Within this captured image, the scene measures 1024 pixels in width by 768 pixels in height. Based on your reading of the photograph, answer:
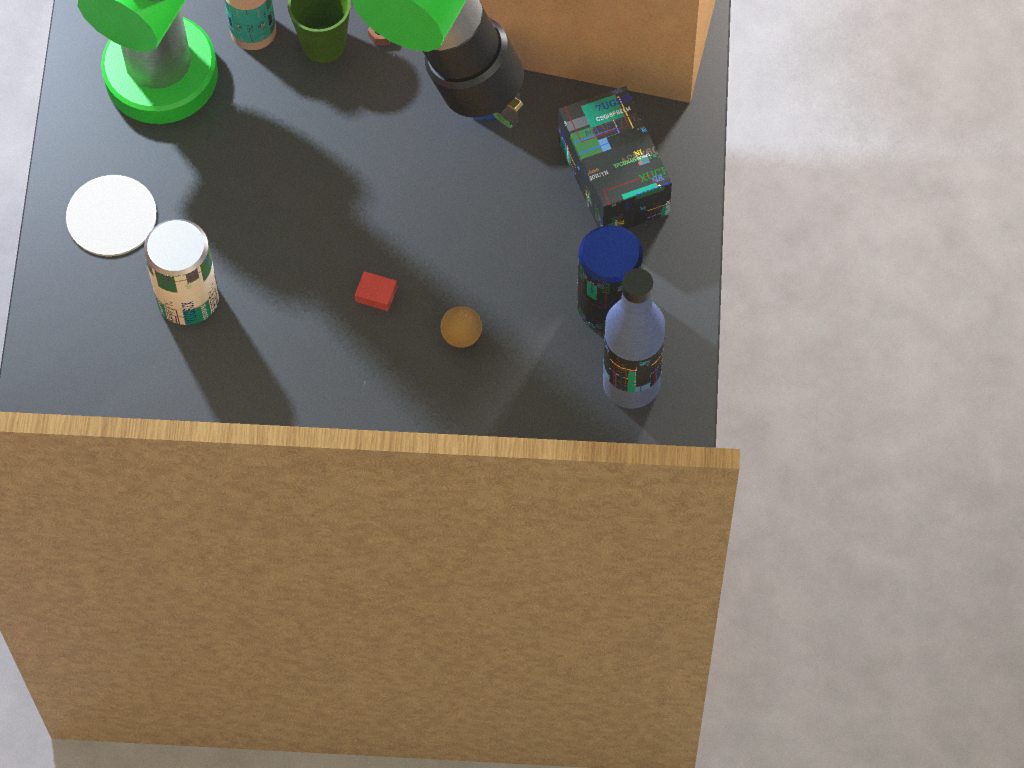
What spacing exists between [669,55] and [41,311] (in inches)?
28.31

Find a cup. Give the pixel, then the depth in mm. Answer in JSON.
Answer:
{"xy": [321, 27], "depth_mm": 3313}

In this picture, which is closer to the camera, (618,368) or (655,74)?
(618,368)

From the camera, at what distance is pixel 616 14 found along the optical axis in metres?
3.146

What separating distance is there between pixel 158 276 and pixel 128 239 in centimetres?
15.0

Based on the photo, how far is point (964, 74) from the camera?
156.76 inches

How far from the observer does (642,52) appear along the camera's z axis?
3.202m

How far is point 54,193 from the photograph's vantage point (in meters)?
3.233

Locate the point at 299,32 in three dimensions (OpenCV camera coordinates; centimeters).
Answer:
(-23.0, -38.0, 324.3)

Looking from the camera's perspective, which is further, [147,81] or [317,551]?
[147,81]

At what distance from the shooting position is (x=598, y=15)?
3156 millimetres

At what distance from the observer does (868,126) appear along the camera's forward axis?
3.950 metres

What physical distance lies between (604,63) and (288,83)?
34.8 centimetres

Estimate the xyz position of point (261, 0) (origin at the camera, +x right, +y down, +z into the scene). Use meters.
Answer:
(-0.269, -0.412, 3.227)

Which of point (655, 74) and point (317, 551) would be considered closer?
point (317, 551)

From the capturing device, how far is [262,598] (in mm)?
3127

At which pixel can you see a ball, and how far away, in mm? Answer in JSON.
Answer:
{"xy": [461, 326], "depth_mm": 3115}

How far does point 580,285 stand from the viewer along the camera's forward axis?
3099 millimetres

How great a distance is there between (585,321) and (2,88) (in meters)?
1.170
